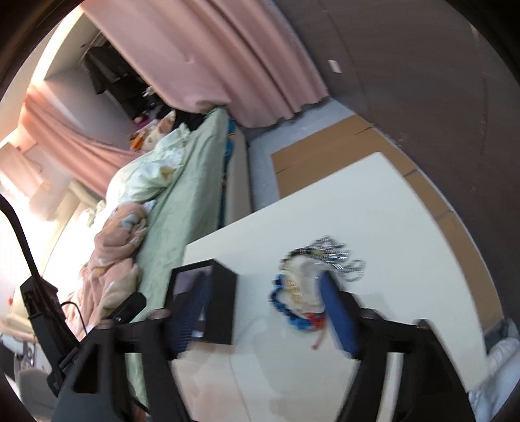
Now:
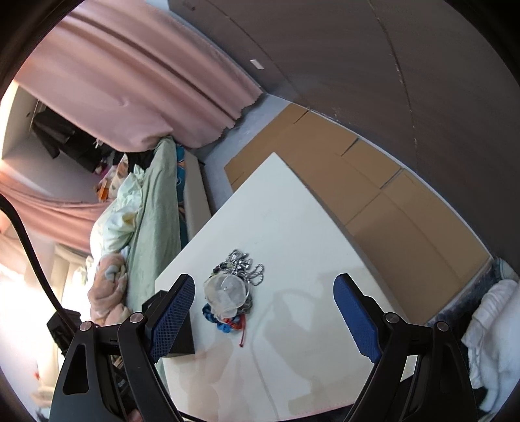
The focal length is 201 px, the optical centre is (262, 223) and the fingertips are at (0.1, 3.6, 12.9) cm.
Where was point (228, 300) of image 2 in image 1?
[318, 292]
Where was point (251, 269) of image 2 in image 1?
[347, 262]
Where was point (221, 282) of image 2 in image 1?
[307, 268]
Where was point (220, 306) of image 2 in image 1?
[308, 297]
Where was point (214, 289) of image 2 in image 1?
[300, 275]
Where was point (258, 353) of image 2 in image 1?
[332, 359]
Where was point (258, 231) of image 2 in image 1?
[357, 225]
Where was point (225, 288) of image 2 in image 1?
[316, 277]
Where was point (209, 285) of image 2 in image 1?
[290, 269]
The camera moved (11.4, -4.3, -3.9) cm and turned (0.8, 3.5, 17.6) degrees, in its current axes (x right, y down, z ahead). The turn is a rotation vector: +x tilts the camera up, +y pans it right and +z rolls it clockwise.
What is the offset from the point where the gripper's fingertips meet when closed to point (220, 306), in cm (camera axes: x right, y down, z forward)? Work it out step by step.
Same point in image 1: (308, 297)
Lens distortion: too large to triangulate
Depth ≈ 23.8 cm
Right of the camera ≈ -5.5 cm
Down from the camera ≈ 10.7 cm
From the fingertips = (right, down, depth) − fingertips = (-5.5, 10.7, 23.8) − (0.1, 3.6, 12.9) = (-5.6, 7.1, 10.9) cm
Is that point where the fingertips would close? no
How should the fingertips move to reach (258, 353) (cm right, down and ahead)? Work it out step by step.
Same point in image 1: (332, 359)
Lens distortion: too large to triangulate
Depth ≈ 21.3 cm
Right of the camera ≈ -0.6 cm
Down from the camera ≈ 16.2 cm
From the fingertips = (right, down, depth) − fingertips = (-0.6, 16.2, 21.3) − (0.1, 3.6, 12.9) = (-0.7, 12.6, 8.4) cm
Is that point where the fingertips would close? no
